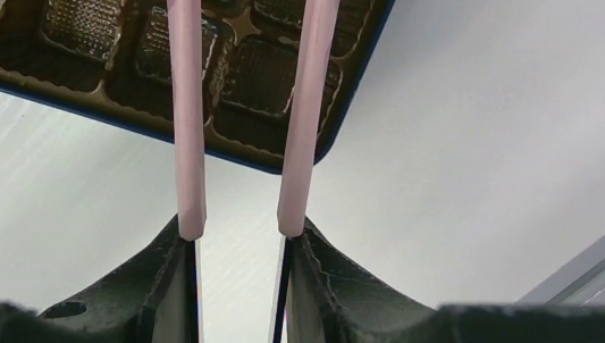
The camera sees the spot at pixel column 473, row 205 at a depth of 28.4 cm.
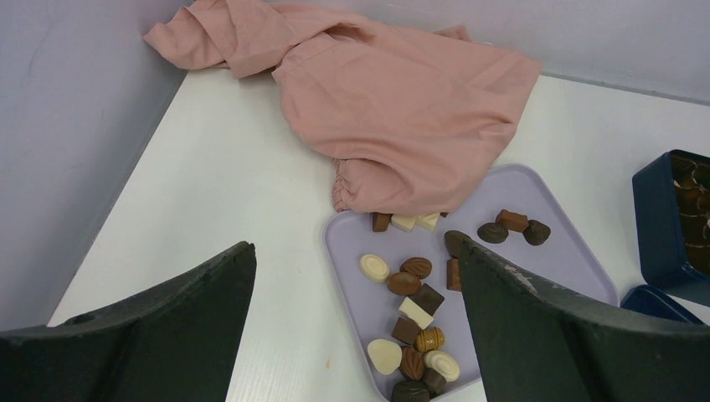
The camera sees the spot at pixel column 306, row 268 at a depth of 40.8 cm.
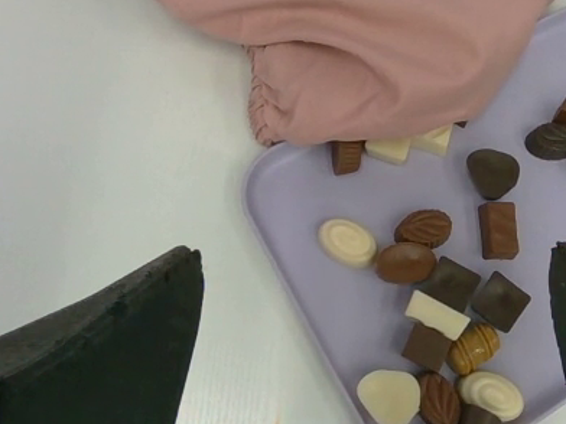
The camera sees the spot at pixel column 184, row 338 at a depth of 13.9 cm.
